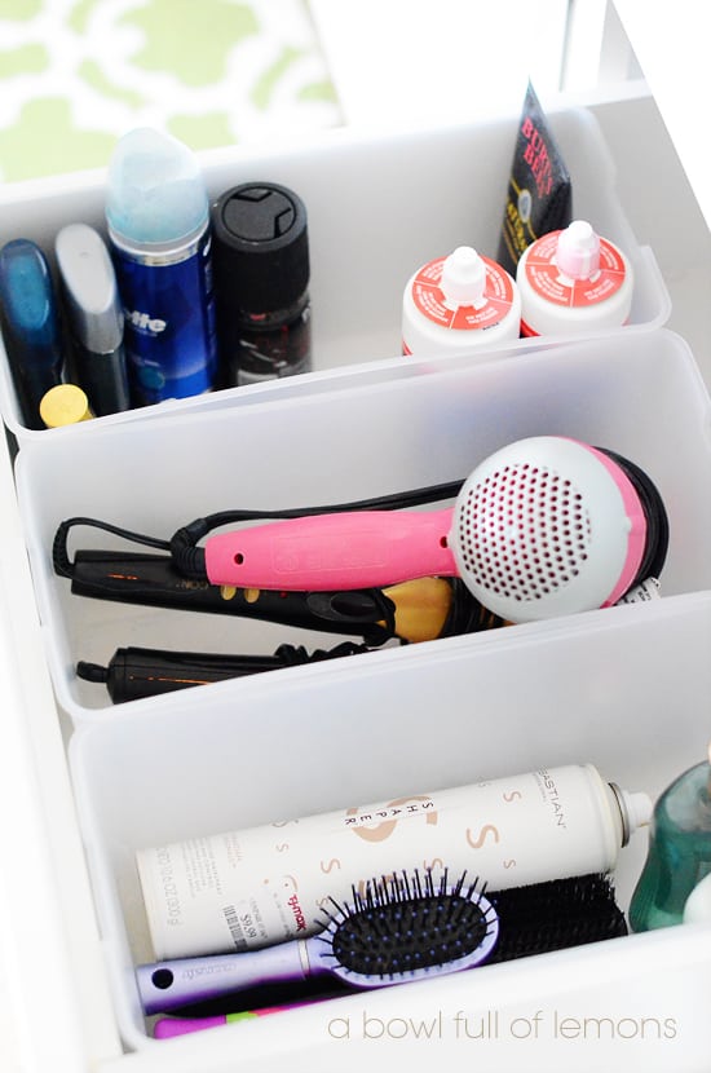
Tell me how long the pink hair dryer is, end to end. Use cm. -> 23 centimeters
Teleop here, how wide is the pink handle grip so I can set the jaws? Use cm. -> 4 centimeters
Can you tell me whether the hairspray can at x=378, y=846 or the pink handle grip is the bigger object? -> The hairspray can
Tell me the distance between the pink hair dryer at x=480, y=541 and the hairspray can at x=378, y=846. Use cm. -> 16 centimeters
